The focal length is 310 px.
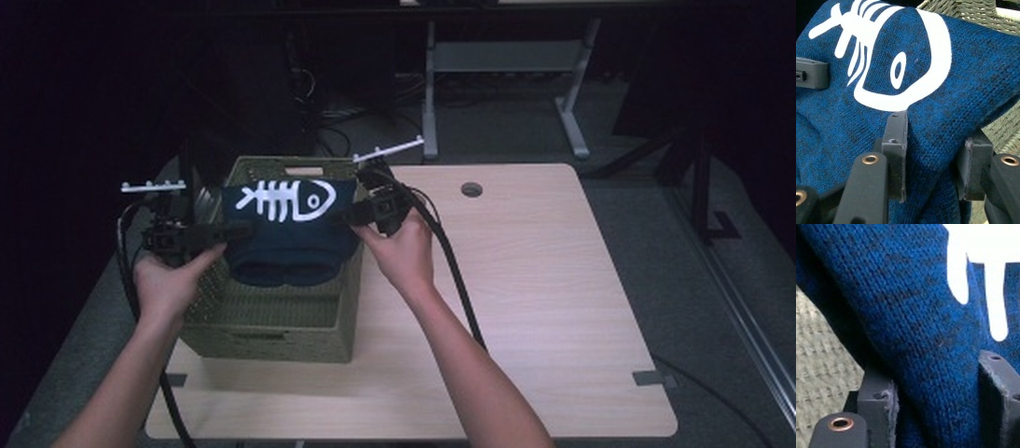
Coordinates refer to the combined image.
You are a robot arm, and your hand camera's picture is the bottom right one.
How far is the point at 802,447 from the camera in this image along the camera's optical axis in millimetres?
256

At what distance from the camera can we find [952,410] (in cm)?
8.1

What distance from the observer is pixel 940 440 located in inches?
3.20

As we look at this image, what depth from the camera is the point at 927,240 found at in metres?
0.087

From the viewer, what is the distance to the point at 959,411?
0.082 meters

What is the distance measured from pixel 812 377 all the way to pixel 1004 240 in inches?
9.17

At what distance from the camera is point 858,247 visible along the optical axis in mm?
78

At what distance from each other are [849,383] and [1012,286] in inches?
8.73

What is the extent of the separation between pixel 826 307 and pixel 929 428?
0.049 metres

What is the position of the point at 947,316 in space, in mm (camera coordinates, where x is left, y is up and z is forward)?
(-11, 5, 83)

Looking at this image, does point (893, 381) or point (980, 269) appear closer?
point (893, 381)

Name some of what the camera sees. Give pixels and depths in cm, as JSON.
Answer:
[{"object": "blue knit", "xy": [940, 420], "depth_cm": 8.1}]

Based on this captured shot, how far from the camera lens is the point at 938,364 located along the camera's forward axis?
3.16 inches

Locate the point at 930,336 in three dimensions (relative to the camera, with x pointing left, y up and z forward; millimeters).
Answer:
(-6, 0, 80)

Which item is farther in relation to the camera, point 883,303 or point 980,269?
point 980,269

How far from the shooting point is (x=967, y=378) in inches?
3.31

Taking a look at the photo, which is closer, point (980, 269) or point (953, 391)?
point (953, 391)

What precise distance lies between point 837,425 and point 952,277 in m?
0.050
